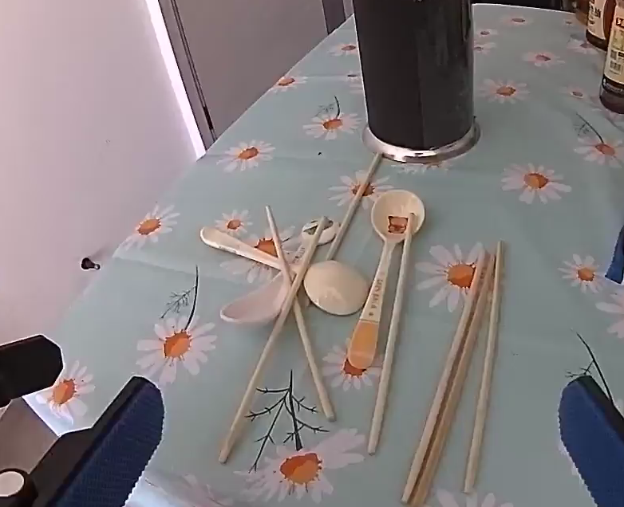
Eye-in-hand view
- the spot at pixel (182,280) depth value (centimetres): 39.3
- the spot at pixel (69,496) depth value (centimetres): 7.1
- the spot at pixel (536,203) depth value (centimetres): 37.9
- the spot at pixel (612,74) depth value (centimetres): 44.4
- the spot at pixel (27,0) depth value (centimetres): 120.0
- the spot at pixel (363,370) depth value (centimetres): 30.0
